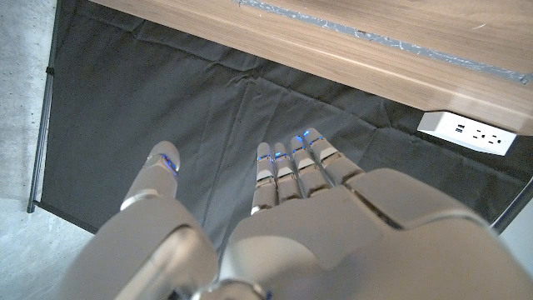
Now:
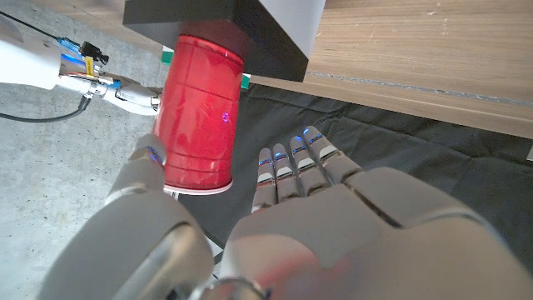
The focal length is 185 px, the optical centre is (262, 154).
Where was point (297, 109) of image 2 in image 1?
[205, 64]
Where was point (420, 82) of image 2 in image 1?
[339, 13]
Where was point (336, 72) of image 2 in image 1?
out of view
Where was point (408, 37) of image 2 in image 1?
out of view
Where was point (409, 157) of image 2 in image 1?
[324, 128]
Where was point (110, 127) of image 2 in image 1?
out of view
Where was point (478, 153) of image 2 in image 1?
[382, 124]
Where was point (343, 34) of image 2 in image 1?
out of view
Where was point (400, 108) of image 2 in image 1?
[319, 69]
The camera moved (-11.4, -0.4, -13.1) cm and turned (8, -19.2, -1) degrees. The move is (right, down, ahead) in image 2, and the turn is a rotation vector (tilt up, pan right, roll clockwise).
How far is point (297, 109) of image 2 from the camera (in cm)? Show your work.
Same point in image 1: (205, 64)
Lens distortion: small, but non-square pixels can throw off triangulation
Depth ~ 77.0 cm
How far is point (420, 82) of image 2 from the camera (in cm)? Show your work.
Same point in image 1: (339, 13)
Lens distortion: small, but non-square pixels can throw off triangulation
Depth ~ 32.3 cm
